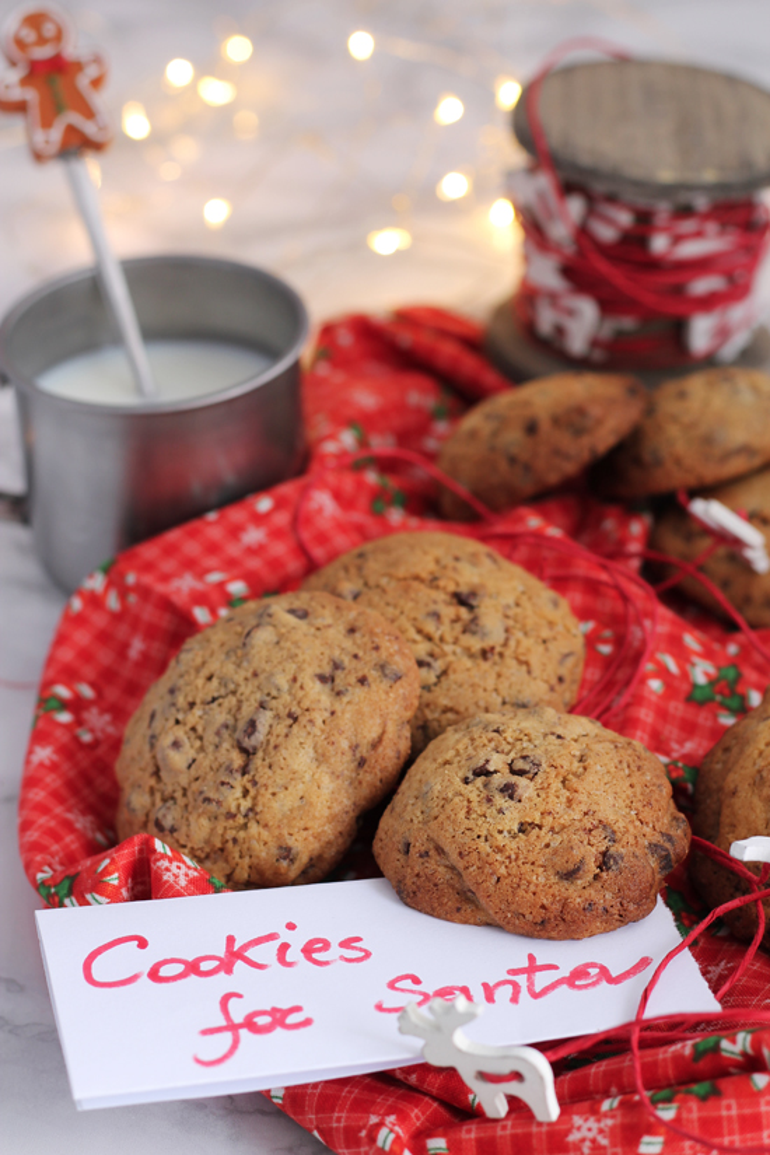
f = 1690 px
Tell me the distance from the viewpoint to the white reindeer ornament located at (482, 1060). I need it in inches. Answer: roughly 12.9 in
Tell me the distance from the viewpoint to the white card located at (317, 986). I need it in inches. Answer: roughly 13.6 in
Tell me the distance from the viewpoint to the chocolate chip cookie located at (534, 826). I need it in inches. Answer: roughly 14.0 in
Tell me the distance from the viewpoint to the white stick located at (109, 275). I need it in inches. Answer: roughly 18.6 in
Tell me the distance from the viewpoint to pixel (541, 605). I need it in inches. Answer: roughly 16.6 in
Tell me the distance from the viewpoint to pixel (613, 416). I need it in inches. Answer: roughly 18.3 in
